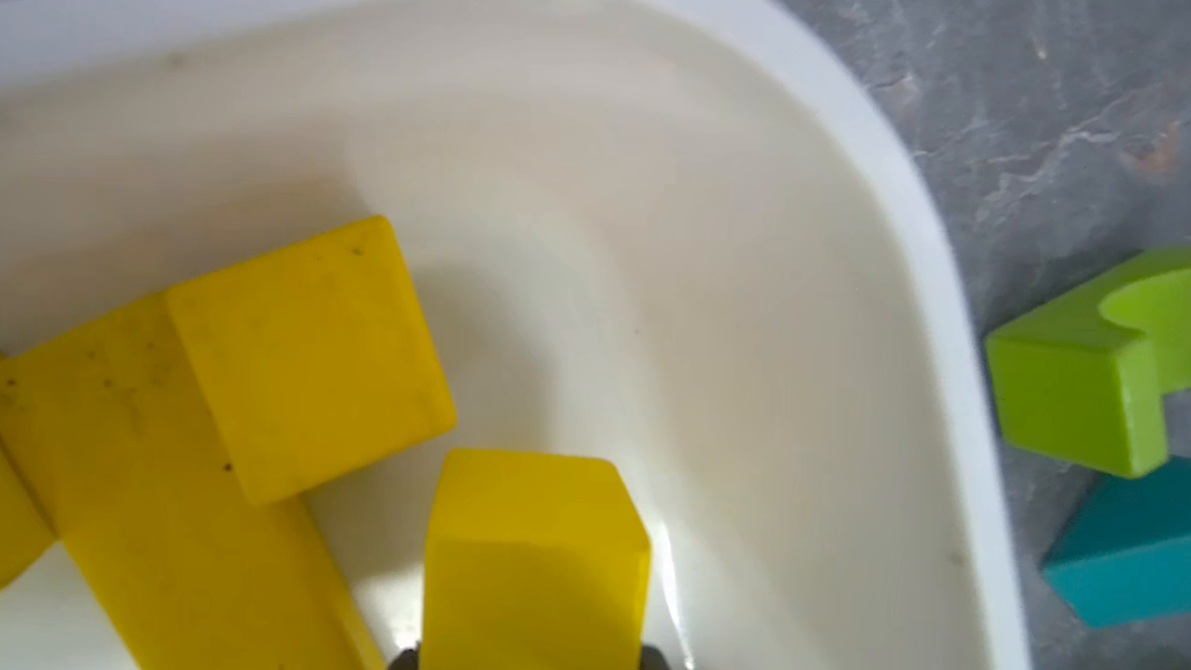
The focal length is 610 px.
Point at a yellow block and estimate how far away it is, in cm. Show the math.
Location: (535, 557)
Opposite edges: (425, 595), (643, 613)
Apparent size = sqrt((643 - 425)**2 + (613 - 595)**2) = 219 px
Real size ~ 2.8 cm
Distance from the camera = focal length * real size / apparent size = 610 * 2.8 / 219 = 7.8 cm
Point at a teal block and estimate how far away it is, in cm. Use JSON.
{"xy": [1187, 538], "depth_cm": 14.3}
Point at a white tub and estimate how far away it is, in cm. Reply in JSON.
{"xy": [577, 239], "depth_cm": 12.1}
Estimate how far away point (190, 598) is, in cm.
9.5
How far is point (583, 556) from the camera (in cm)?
7.7
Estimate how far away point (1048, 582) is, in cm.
16.4
